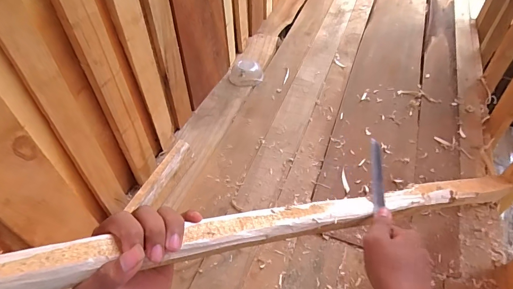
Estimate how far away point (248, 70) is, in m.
0.954
